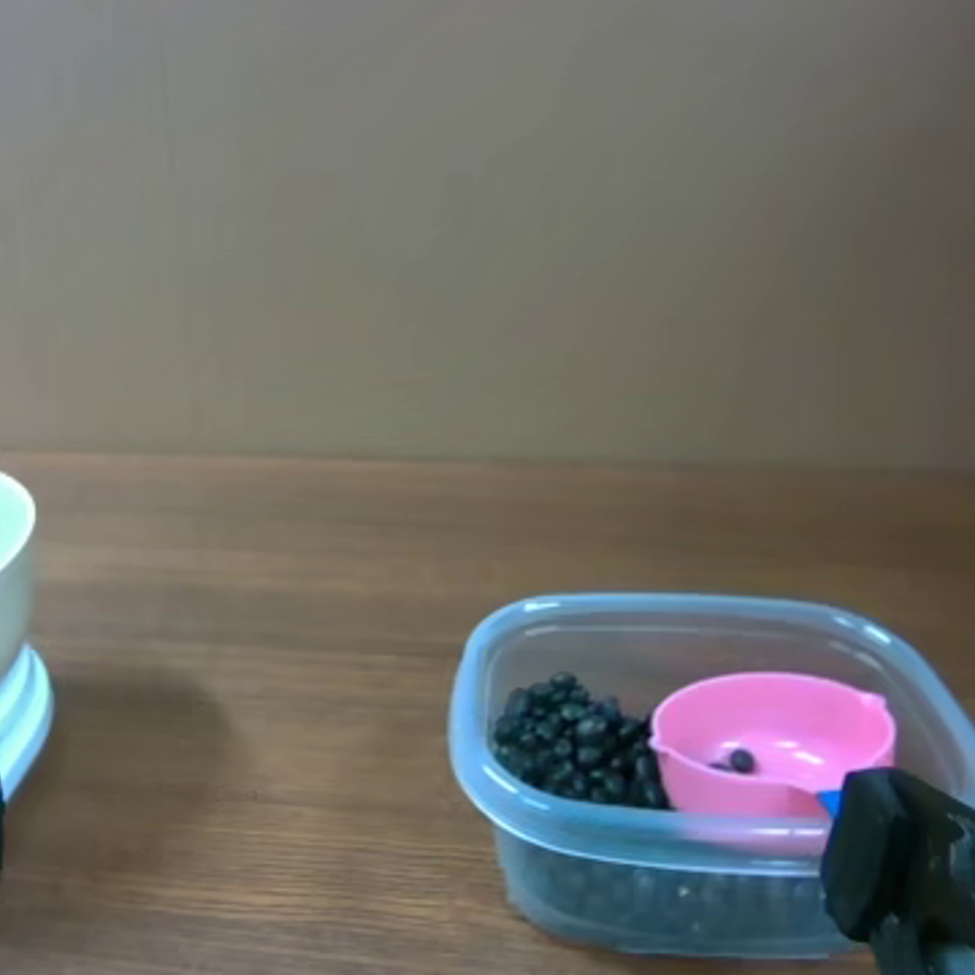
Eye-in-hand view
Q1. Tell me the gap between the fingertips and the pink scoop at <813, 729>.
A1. The fingertips are 10.2 in from the pink scoop at <813, 729>.

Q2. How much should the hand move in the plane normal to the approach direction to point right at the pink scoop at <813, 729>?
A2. Aligning the claw with the pink scoop at <813, 729> in the end effector's frame takes 5.3 in to the right and 5.3 in down.

